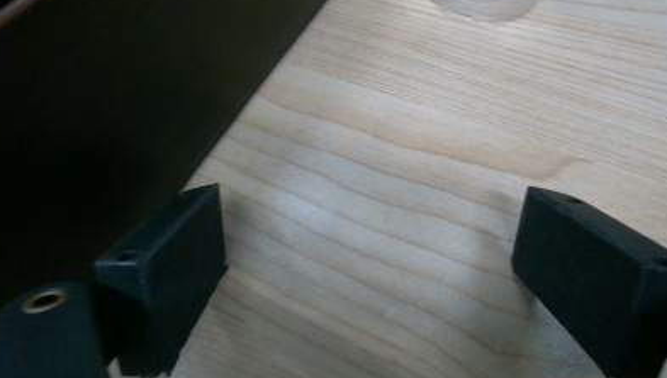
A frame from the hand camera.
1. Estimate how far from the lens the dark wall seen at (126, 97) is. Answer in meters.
About 0.078 meters.
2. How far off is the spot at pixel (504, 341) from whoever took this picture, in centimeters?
That's 9.2 centimeters.
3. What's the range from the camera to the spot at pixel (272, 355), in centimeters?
Its depth is about 9.1 centimeters.
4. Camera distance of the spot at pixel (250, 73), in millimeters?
It's 121 millimeters away.
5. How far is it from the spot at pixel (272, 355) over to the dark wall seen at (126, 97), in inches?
~2.7 inches
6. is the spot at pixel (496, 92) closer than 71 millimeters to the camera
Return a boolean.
False
